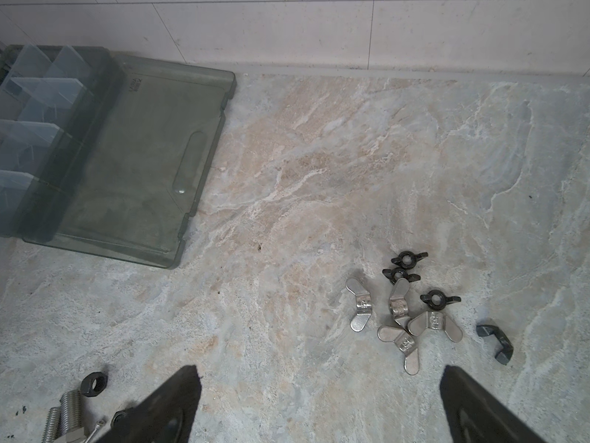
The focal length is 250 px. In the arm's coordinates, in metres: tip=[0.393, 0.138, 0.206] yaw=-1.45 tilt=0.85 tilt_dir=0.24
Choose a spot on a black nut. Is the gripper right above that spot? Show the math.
Black nut: pixel (93, 385)
Spot straight below the gripper: (338, 354)
Gap right in the image ≈ -0.278 m
Gap up in the image ≈ -0.031 m
Image right, in the arm's axes = (cos(yaw), sin(yaw)) = (cos(-1.45), sin(-1.45)) = (0.121, -0.993)
Image up, in the arm's axes = (-sin(yaw), cos(yaw)) = (0.993, 0.121)
Move = gap right · image right + gap up · image up = -0.278 · (0.121, -0.993) + (-0.031) · (0.993, 0.121) = (-0.064, 0.272) m
Target = tip + move = (0.393, 0.138) + (-0.064, 0.272) = (0.329, 0.410) m
Distance to move = √((-0.064)² + 0.272²) = 0.279 m
Lined up (within 0.02 m)? 0.279 ≥ 0.02, so no
